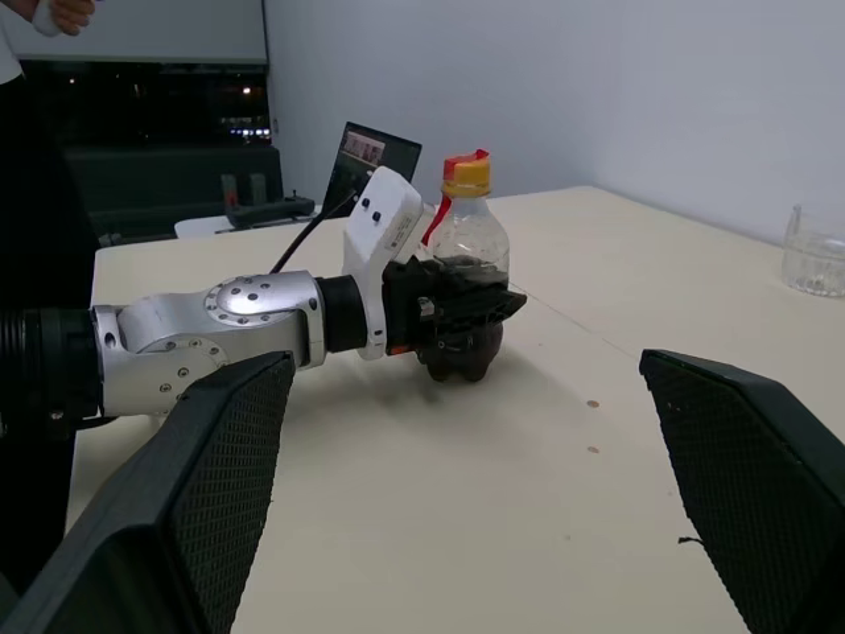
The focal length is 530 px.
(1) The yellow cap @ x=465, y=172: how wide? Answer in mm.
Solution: Just about 33 mm.
